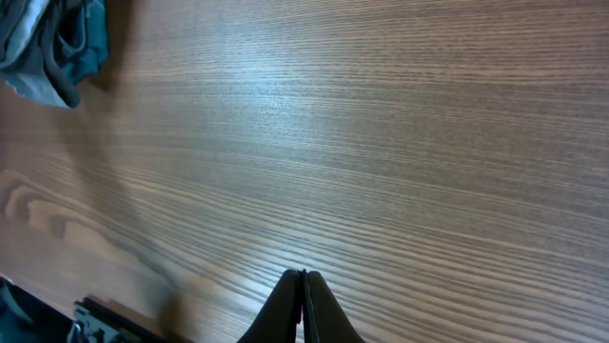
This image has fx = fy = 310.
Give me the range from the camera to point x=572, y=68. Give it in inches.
roughly 8.2 in
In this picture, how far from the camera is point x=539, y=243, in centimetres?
roughly 22.5 cm
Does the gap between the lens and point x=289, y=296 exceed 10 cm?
no
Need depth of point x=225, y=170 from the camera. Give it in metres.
roughly 0.353 m
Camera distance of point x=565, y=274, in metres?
roughly 0.220 m
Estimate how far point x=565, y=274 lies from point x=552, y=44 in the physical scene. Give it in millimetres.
roughly 164 mm
